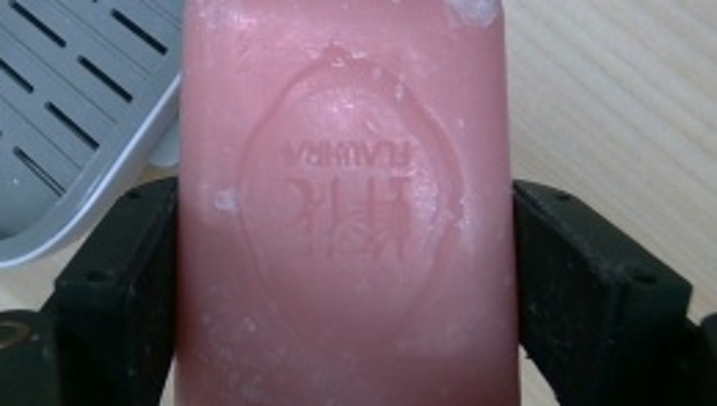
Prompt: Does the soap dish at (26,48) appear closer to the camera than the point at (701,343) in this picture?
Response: No.

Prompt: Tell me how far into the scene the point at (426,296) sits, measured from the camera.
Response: 8.9 centimetres.

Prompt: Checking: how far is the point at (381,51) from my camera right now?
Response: 8.9 centimetres.

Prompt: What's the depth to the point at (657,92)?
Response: 21.7 centimetres.

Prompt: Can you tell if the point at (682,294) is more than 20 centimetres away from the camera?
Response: No.

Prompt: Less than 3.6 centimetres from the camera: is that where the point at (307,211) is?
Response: No.

